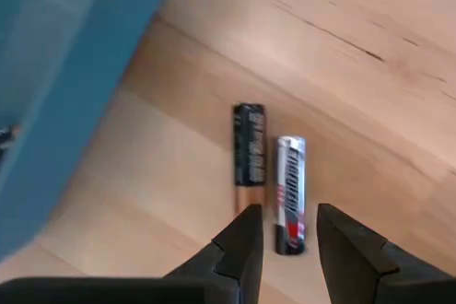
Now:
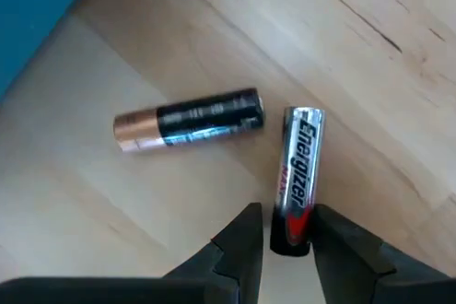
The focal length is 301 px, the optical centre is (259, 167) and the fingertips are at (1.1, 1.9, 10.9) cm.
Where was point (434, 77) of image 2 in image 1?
[416, 76]
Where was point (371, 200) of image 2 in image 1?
[380, 183]
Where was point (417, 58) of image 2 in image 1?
[398, 64]
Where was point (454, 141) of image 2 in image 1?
[444, 124]
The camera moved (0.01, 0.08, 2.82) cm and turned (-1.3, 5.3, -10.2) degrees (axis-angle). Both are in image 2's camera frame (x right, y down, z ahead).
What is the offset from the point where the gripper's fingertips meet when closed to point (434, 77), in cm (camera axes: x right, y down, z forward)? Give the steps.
Match in image 1: (416, 76)
Lens distortion: small
Corrected for the turn = (416, 76) rotated by (1.3, -5.3, 10.2) degrees = (396, 99)
Shift in x = 396 - 434 = -38 px
Pixels from centre = 396 - 259 = 137 px
Depth = (focal length · move right - pixels from centre · move ahead) / shift = (301 · 0.01 - 137 · 2.82) / (-38) = (3.01 - 386.34) / (-38) = -383.33 / (-38) = 10.1 cm
Right of the camera = (x - centre x) · depth / focal length = (434 - 259) · 10.1 / 301 = 5.9 cm
Down from the camera = (y - centre y) · depth / focal length = (77 - 167) · 10.1 / 301 = -3.0 cm
Offset = (right, down, depth) - fingertips = (5.9, -3.0, 10.1) - (1.1, 1.9, 10.9) = (4.8, -4.9, -0.8) cm
Between the fingers? no
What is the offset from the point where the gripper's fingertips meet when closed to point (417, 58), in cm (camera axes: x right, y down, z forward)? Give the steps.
Match in image 1: (398, 64)
Lens distortion: small
Corrected for the turn = (398, 64) rotated by (1.3, -5.3, 10.2) degrees = (382, 84)
Shift in x = 382 - 417 = -35 px
Pixels from centre = 382 - 259 = 123 px
Depth = (focal length · move right - pixels from centre · move ahead) / shift = (301 · 0.01 - 123 · 2.82) / (-35) = (3.01 - 346.86) / (-35) = -343.85 / (-35) = 9.8 cm
Right of the camera = (x - centre x) · depth / focal length = (417 - 259) · 9.8 / 301 = 5.1 cm
Down from the camera = (y - centre y) · depth / focal length = (58 - 167) · 9.8 / 301 = -3.5 cm
Offset = (right, down, depth) - fingertips = (5.1, -3.5, 9.8) - (1.1, 1.9, 10.9) = (4.0, -5.4, -1.1) cm
Between the fingers? no
